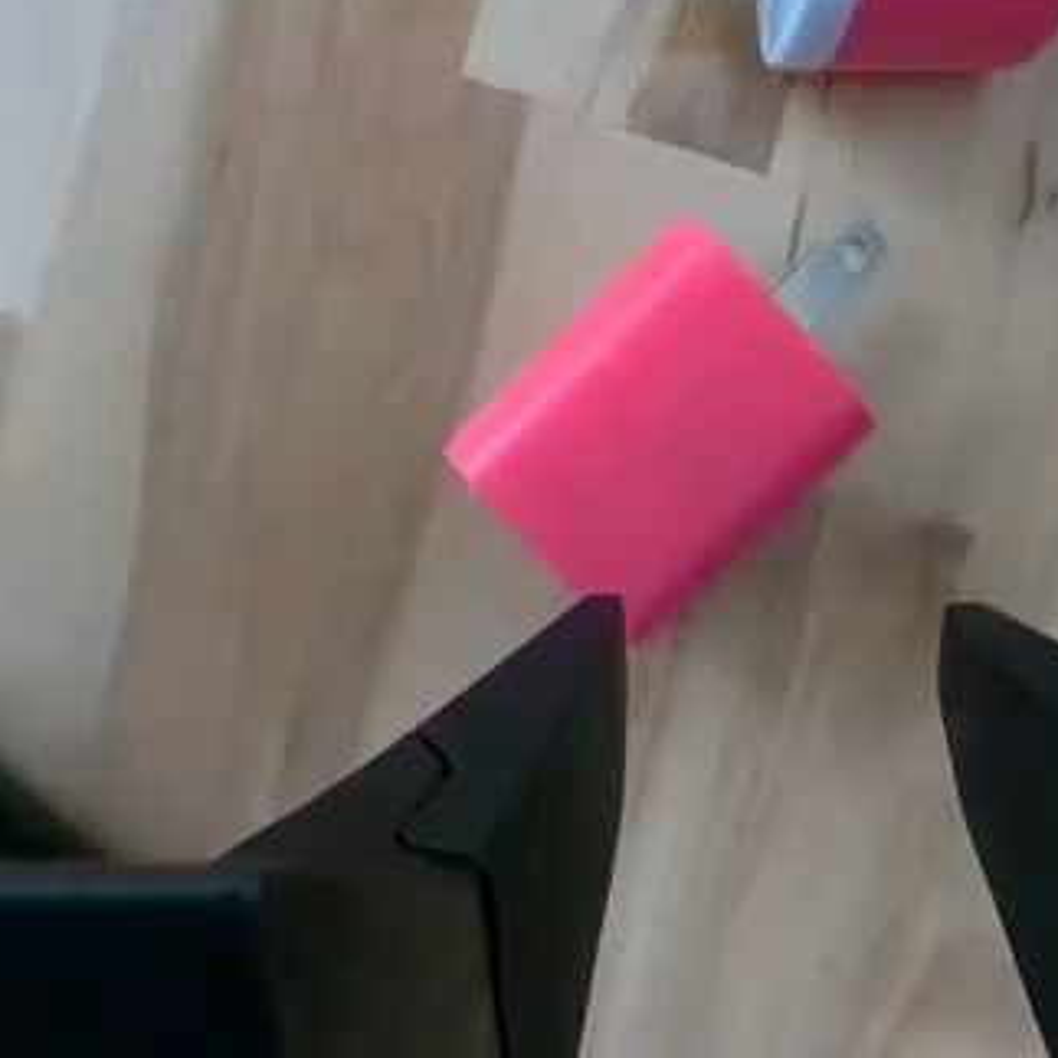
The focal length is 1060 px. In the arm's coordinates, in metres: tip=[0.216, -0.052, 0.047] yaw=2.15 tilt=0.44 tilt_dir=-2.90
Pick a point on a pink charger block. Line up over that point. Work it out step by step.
Pink charger block: pixel (663, 424)
Spot straight below the gripper: (701, 626)
Error right in the picture: about -0.010 m
Error up in the picture: about 0.026 m
Picture right, in the arm's axes = (cos(yaw), sin(yaw)) = (cos(2.15), sin(2.15)) = (-0.547, 0.837)
Picture up, in the arm's axes = (-sin(yaw), cos(yaw)) = (-0.837, -0.547)
Move = error right * picture right + error up * picture up = -0.010 * (-0.547, 0.837) + 0.026 * (-0.837, -0.547) = (-0.016, -0.023) m
Target = tip + move = (0.216, -0.052) + (-0.016, -0.023) = (0.200, -0.075) m
Distance to move = sqrt((-0.016)^2 + (-0.023)^2) = 0.028 m
Lined up before the move (within 0.02 m)? 0.028 >= 0.02, so no
